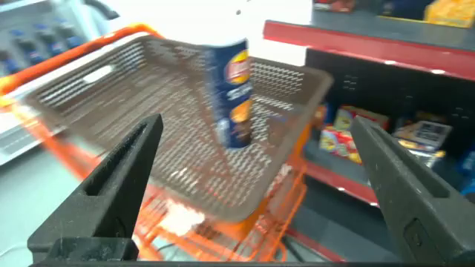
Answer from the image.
In reality, the dark blue can is 5.7 centimetres wide.
The z-distance from the camera to the dark blue can is 31.5 centimetres.
